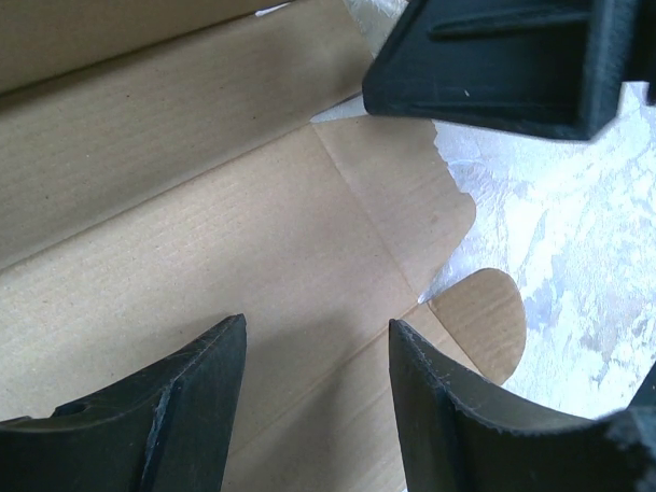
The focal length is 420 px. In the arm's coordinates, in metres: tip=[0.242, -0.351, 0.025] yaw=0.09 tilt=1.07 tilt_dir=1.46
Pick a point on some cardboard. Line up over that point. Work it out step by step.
Cardboard: at (96, 140)
Going straight down, the gripper lands at: (303, 329)
Error right in the picture ≈ -0.077 m
Error up in the picture ≈ 0.063 m
Picture right, in the arm's axes = (cos(yaw), sin(yaw)) = (cos(0.09), sin(0.09)) = (0.996, 0.090)
Picture up, in the arm's axes = (-sin(yaw), cos(yaw)) = (-0.090, 0.996)
Move = error right × picture right + error up × picture up = -0.077 × (0.996, 0.090) + 0.063 × (-0.090, 0.996) = (-0.082, 0.056) m
Goal = tip + move = (0.242, -0.351) + (-0.082, 0.056) = (0.160, -0.295) m
Distance to move = √((-0.082)² + 0.056²) = 0.099 m
Lined up before the move (within 0.02 m)? 0.099 ≥ 0.02, so no
